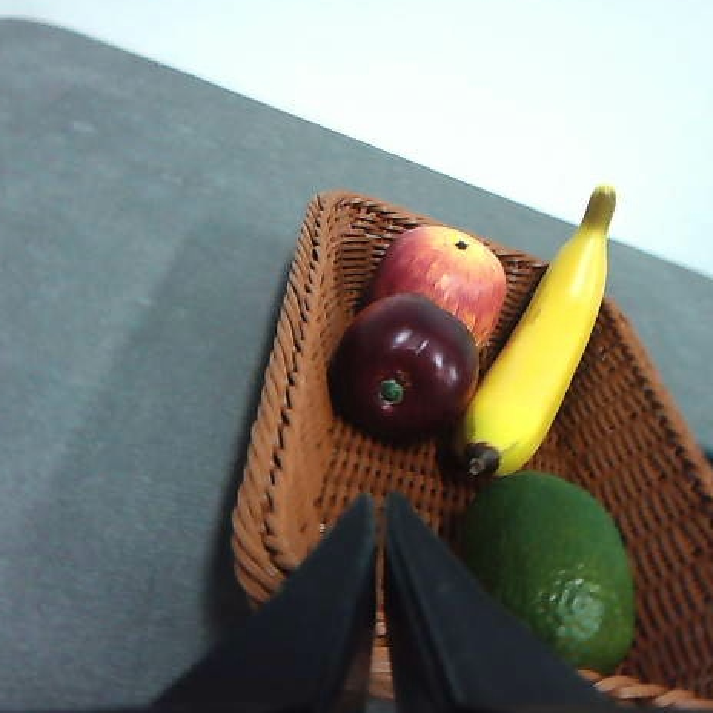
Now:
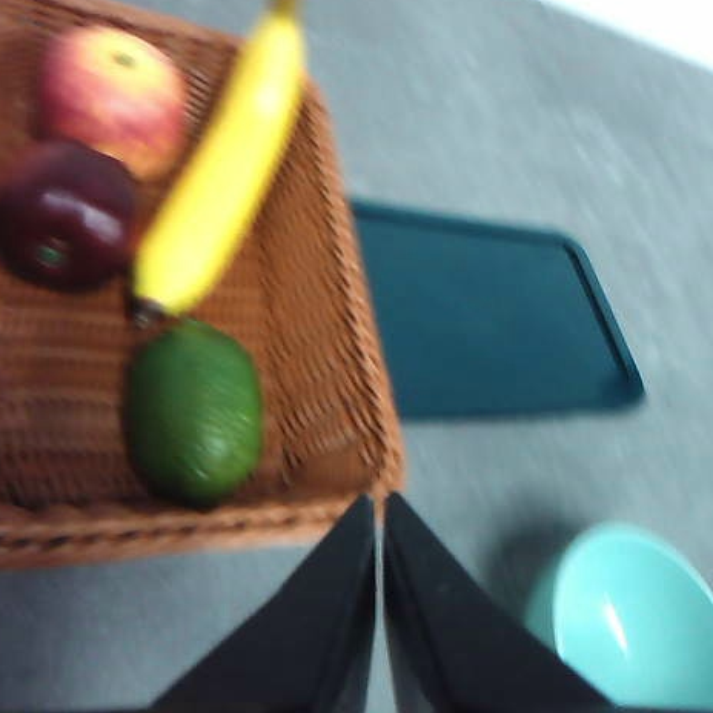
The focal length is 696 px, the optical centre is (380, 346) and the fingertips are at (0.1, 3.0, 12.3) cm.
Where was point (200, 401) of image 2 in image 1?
[570, 540]
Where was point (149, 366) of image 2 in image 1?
[497, 502]
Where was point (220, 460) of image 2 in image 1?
[599, 614]
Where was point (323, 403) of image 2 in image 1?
[680, 604]
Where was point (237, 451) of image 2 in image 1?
[616, 610]
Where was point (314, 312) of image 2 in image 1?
[647, 499]
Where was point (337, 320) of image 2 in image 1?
[682, 504]
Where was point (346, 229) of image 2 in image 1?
[674, 414]
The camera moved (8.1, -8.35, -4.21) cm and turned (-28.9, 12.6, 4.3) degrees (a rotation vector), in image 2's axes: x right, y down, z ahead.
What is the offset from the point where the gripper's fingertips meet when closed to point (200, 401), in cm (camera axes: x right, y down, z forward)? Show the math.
Same point in image 1: (570, 540)
Lens distortion: small
With the camera's turn undone = (570, 540) rotated by (28.9, -12.6, -4.3) degrees = (409, 171)
Shift in y = 171 - 401 = -230 px
Pixels from centre = 171 - 346 = -175 px
Depth = (focal length * move down - pixels from centre * move ahead) / shift = (696 * (-8.35) - (-175) * (-4.21)) / (-230) = (-5811.6 - 736.75) / (-230) = -6548.35 / (-230) = 28.5 cm
Right of the camera = (x - centre x) * depth / focal length = (200 - 380) * 28.5 / 696 = -7.4 cm
Down from the camera = (y - centre y) * depth / focal length = (401 - 346) * 28.5 / 696 = 2.3 cm
From the fingertips = (right, down, depth) - fingertips = (-7.4, 2.3, 28.5) - (0.1, 3.0, 12.3) = (-7.5, -0.7, 16.2) cm
Between the fingers? no
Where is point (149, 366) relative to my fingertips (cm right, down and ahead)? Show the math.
Same point in image 1: (497, 502)
Lens distortion: small
With the camera's turn undone = (497, 502) rotated by (28.9, -12.6, -4.3) degrees = (338, 139)
Shift in y = 139 - 366 = -227 px
Pixels from centre = 139 - 346 = -207 px
Depth = (focal length * move down - pixels from centre * move ahead) / shift = (696 * (-8.35) - (-207) * (-4.21)) / (-227) = (-5811.6 - 871.47) / (-227) = -6683.07 / (-227) = 29.4 cm
Right of the camera = (x - centre x) * depth / focal length = (149 - 380) * 29.4 / 696 = -9.8 cm
Down from the camera = (y - centre y) * depth / focal length = (366 - 346) * 29.4 / 696 = 0.8 cm
From the fingertips = (right, down, depth) - fingertips = (-9.8, 0.8, 29.4) - (0.1, 3.0, 12.3) = (-9.9, -2.2, 17.1) cm
Between the fingers? no
